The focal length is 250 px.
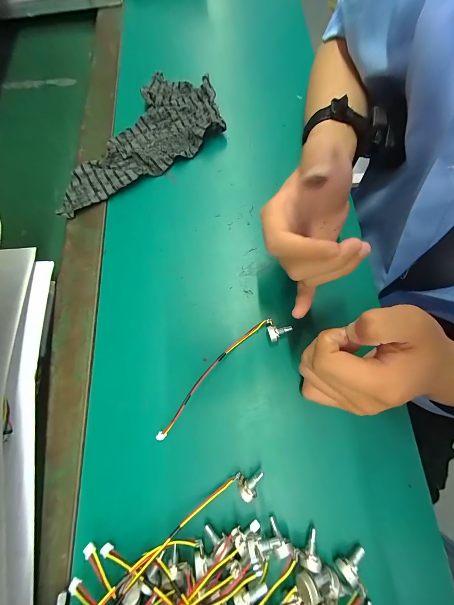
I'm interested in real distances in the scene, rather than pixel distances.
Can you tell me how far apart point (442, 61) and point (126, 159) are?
322mm

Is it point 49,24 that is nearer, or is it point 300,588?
point 300,588

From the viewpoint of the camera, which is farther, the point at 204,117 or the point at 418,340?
the point at 204,117

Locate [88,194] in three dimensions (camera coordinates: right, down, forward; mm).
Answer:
(-176, -137, 315)

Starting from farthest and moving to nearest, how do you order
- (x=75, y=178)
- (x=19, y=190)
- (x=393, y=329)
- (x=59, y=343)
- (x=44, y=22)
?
(x=19, y=190) → (x=44, y=22) → (x=75, y=178) → (x=59, y=343) → (x=393, y=329)

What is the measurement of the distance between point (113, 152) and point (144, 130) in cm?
5.3

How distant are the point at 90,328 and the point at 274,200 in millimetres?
225

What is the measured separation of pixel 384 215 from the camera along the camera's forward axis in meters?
0.282

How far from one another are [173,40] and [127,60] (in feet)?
0.858

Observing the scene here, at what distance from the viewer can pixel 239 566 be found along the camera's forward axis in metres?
0.188

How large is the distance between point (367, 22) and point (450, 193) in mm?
194

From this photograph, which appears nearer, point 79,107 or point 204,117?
point 204,117

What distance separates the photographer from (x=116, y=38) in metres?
0.510

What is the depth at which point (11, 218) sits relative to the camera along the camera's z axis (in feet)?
2.199

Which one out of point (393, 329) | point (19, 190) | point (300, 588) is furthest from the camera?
point (19, 190)

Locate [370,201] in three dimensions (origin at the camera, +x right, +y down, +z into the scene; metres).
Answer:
(0.174, -0.123, 0.302)

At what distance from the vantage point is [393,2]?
0.718ft

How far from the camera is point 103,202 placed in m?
0.310

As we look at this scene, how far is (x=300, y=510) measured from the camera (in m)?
0.212

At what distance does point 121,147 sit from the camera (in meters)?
0.327

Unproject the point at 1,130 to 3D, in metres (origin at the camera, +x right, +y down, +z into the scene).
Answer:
(-0.444, -0.339, 0.490)

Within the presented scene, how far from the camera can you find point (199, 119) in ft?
1.072

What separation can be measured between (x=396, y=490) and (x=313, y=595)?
0.339 ft
